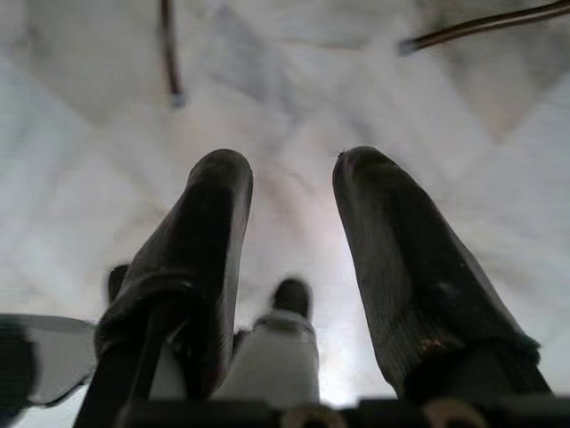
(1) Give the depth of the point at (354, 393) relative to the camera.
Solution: Approximately 57.4 centimetres
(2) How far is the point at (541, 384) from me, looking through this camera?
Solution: Approximately 5.9 centimetres
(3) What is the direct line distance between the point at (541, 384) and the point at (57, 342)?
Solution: Approximately 38.1 centimetres
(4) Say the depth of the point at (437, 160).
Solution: Approximately 60.6 centimetres
